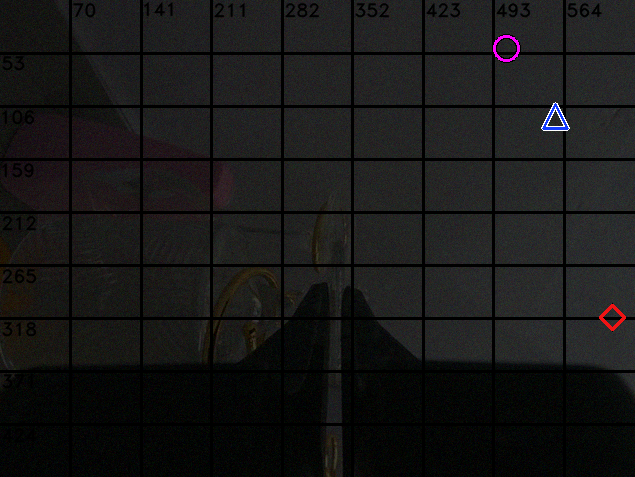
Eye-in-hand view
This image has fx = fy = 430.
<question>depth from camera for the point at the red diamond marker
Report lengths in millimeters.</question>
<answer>about 672 mm</answer>
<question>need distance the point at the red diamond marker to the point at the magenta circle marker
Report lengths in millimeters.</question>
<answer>about 517 mm</answer>
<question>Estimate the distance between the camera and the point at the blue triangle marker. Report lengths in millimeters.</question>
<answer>about 431 mm</answer>
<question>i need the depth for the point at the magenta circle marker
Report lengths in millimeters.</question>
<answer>about 390 mm</answer>
